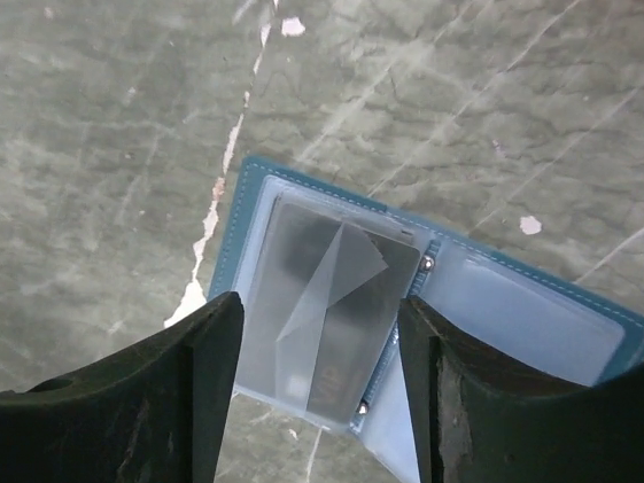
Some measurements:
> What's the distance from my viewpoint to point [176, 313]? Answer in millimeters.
212 mm
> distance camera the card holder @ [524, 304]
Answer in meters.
0.164 m
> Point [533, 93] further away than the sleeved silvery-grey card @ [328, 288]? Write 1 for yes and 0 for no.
0
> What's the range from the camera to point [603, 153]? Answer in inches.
5.8 in
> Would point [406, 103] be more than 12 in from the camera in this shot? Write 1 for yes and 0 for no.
0
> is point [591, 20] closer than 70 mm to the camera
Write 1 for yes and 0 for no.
0
